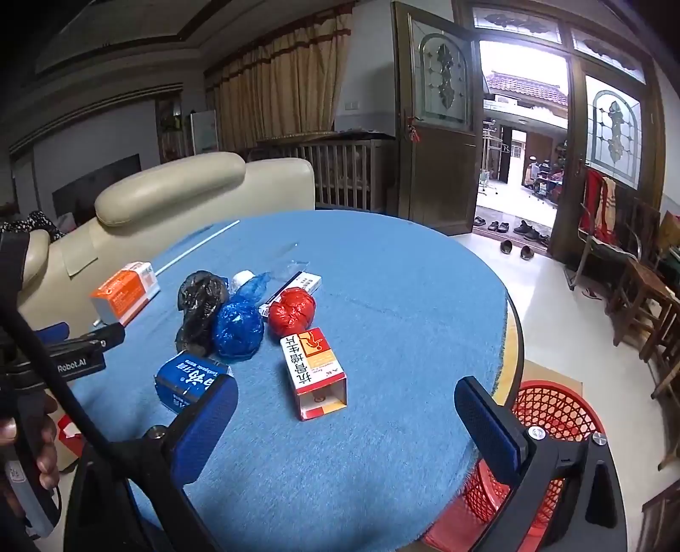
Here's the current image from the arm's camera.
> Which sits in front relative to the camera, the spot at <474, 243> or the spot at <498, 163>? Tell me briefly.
The spot at <474, 243> is nearer the lens.
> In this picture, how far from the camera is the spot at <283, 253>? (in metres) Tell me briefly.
Maybe 0.58 m.
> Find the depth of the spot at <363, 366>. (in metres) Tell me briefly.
It's roughly 0.30 m from the lens.
